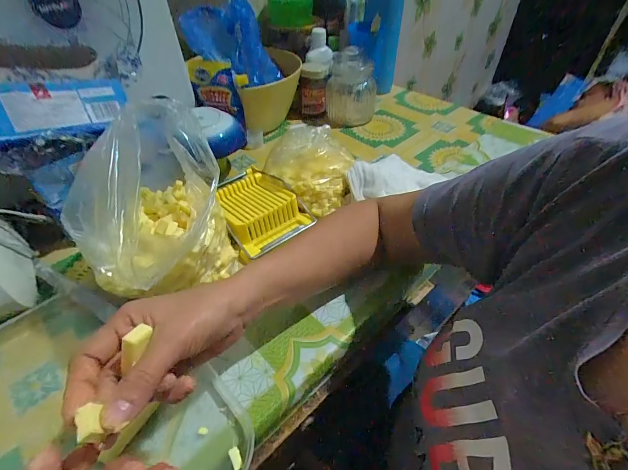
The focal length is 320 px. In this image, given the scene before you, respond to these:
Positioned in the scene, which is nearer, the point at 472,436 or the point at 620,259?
the point at 620,259

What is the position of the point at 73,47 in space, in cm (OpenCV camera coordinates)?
(-32.1, -25.1, 42.8)

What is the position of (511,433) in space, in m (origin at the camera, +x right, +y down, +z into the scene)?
(0.124, 0.125, 0.202)

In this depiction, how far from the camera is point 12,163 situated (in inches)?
14.59

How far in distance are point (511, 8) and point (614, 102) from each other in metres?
0.810

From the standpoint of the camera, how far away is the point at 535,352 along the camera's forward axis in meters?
0.201

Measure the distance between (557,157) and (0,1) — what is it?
597mm

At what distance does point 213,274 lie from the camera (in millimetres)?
405

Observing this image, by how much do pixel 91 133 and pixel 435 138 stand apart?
0.606 meters

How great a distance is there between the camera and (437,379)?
0.886ft

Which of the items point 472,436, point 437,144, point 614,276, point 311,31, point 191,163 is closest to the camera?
point 614,276

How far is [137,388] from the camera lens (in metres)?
0.200

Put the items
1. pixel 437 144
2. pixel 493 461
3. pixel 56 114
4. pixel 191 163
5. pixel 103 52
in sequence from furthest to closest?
pixel 437 144, pixel 103 52, pixel 56 114, pixel 191 163, pixel 493 461

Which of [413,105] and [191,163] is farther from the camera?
[413,105]

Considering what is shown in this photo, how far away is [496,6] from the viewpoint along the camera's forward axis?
5.948 feet

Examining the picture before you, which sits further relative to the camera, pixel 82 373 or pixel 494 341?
pixel 494 341

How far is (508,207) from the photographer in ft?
0.801

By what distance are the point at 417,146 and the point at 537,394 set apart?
21.41 inches

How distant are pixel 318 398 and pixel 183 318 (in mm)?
216

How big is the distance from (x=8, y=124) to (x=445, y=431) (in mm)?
543

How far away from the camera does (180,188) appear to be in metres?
0.410

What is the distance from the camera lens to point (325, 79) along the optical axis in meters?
0.687

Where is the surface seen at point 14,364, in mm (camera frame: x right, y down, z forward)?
(-329, 143, 352)
